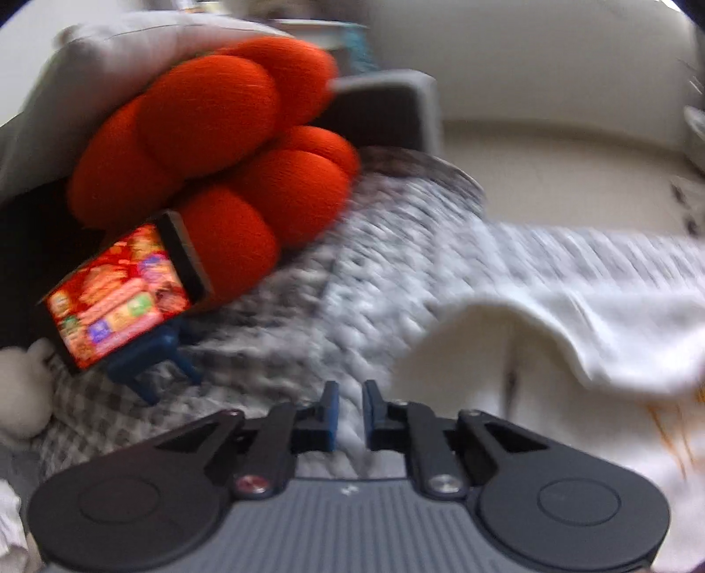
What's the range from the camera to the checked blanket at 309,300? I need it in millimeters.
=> It's 277 millimeters away.
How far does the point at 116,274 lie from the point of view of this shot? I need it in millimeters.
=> Estimated at 205 millimeters.
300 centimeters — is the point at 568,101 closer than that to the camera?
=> yes
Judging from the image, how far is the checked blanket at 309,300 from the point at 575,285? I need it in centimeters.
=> It comes to 21.8 centimeters.
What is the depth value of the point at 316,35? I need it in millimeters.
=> I'd estimate 883 millimeters.
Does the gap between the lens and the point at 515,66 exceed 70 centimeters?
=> yes
